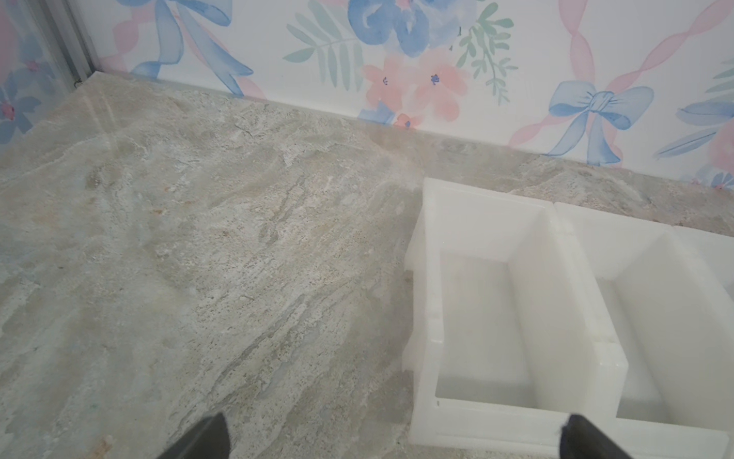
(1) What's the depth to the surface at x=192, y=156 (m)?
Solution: Roughly 0.389 metres from the viewpoint.
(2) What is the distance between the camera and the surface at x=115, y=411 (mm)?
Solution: 231 millimetres from the camera.
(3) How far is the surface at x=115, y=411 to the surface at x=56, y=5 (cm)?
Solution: Looks like 43.9 centimetres.
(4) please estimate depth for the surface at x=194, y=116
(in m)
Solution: Its depth is about 0.434 metres.
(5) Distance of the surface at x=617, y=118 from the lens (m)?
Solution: Estimated at 0.487 metres.
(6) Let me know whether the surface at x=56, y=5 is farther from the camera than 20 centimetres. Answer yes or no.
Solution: Yes.
